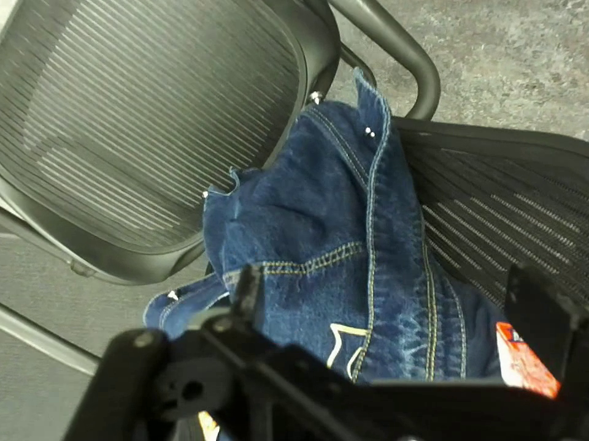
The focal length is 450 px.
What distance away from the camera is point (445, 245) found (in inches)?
14.43

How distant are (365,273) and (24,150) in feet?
2.14

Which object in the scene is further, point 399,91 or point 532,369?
point 399,91

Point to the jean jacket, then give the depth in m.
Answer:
[325, 227], 0.349 m

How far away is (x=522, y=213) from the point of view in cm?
32.8

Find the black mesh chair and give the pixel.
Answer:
(540,214)

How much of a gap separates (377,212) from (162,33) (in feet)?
1.75

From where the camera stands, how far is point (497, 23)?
3.445 feet

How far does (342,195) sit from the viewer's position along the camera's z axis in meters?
0.37

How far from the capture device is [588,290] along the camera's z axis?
27.9cm

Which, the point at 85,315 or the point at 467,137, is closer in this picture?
the point at 467,137

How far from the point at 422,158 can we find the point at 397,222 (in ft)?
0.36

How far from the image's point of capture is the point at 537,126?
3.730 feet

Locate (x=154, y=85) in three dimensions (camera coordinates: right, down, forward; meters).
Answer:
(-0.222, -0.215, 0.715)

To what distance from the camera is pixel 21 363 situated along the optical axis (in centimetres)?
139.6

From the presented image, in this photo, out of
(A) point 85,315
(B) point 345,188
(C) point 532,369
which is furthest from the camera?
(A) point 85,315

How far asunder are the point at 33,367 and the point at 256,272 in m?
1.55

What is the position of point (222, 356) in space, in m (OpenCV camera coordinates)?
(-0.017, 0.032, 0.105)

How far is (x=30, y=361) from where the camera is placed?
1.40 m
